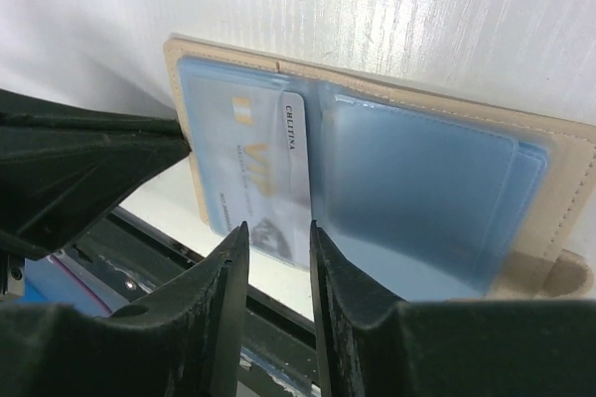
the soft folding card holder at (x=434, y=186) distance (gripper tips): 6.0 centimetres
